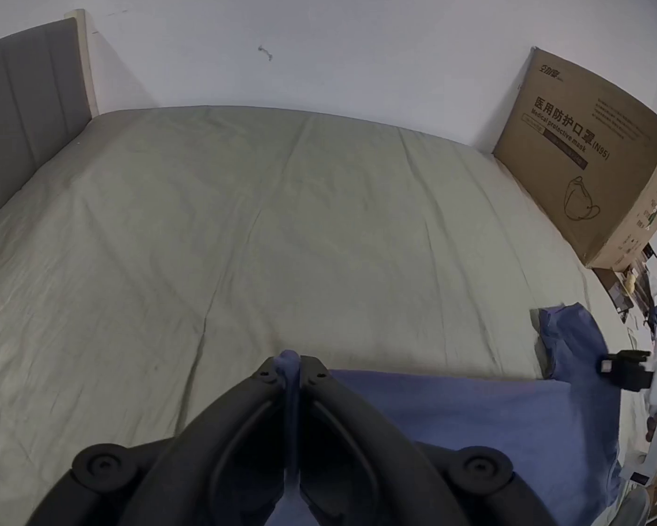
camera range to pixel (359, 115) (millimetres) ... 782
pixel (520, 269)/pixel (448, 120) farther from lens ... pixel (448, 120)
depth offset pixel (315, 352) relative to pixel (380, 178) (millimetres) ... -259
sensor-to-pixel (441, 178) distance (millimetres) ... 592
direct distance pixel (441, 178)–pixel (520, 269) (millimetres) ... 285
